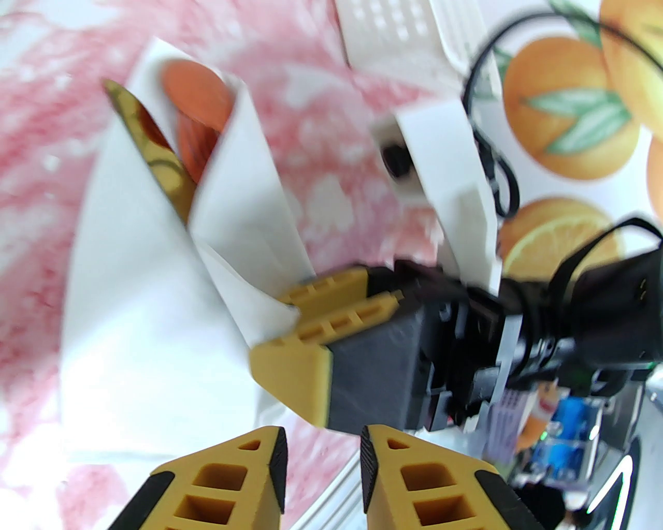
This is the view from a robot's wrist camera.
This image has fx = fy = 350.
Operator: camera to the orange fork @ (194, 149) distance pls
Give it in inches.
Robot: 5.9 in or so.
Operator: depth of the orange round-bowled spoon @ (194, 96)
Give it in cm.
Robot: Roughly 13.3 cm from the viewpoint.
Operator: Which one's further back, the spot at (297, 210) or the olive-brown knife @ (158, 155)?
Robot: I'd go with the spot at (297, 210).
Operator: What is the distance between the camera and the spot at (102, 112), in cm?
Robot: It's 11.4 cm away.
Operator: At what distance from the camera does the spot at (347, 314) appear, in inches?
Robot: Close to 5.3 in.
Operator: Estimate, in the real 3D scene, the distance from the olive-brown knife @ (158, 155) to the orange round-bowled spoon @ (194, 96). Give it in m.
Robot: My estimate is 0.031 m.
